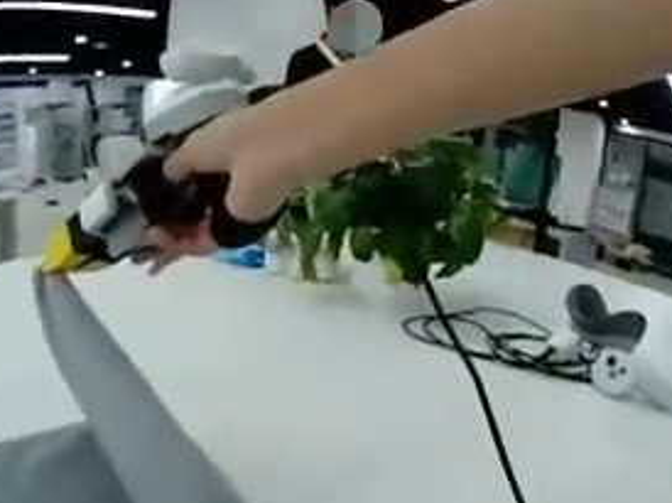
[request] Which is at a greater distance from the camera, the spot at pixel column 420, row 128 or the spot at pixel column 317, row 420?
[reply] The spot at pixel column 317, row 420
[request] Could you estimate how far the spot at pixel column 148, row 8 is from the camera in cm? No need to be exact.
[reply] Approx. 499 cm
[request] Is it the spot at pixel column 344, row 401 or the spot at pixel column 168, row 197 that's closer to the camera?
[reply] The spot at pixel column 168, row 197
